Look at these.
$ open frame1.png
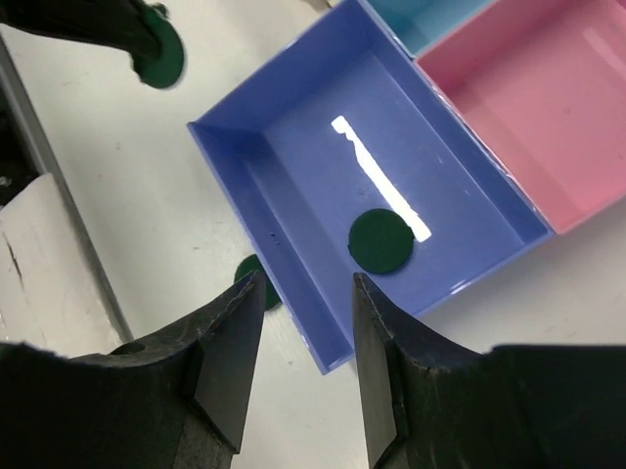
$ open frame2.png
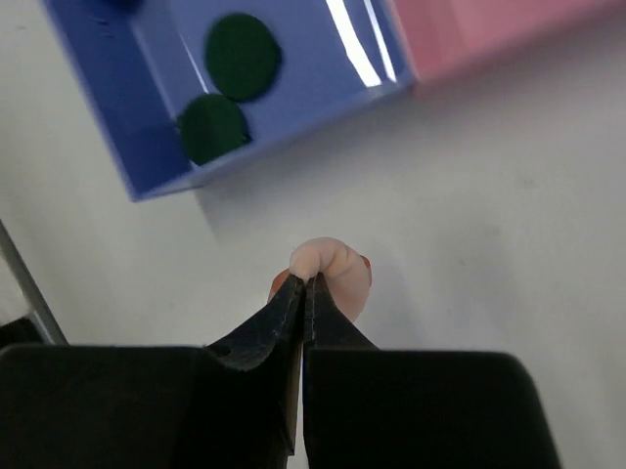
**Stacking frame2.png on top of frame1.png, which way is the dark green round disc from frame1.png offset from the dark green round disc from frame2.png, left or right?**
right

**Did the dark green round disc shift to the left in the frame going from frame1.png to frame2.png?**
yes

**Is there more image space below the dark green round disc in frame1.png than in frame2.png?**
no

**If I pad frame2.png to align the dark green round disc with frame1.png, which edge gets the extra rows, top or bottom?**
top

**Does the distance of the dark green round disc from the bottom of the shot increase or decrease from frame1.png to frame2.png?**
increase

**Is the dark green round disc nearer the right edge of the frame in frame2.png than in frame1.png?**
no

